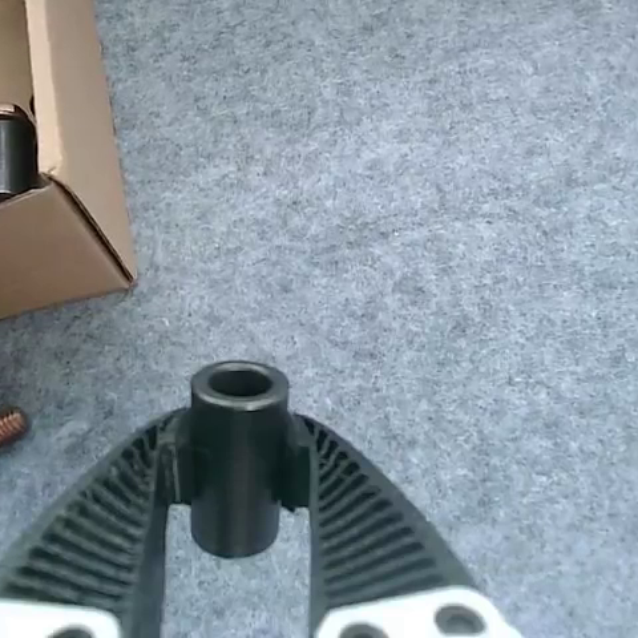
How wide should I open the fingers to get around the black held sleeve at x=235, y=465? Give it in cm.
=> Approximately 1.7 cm
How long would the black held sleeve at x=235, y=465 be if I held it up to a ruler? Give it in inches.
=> Approximately 1.5 in
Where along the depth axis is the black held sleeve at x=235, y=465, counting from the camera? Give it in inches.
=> Approximately 4.5 in
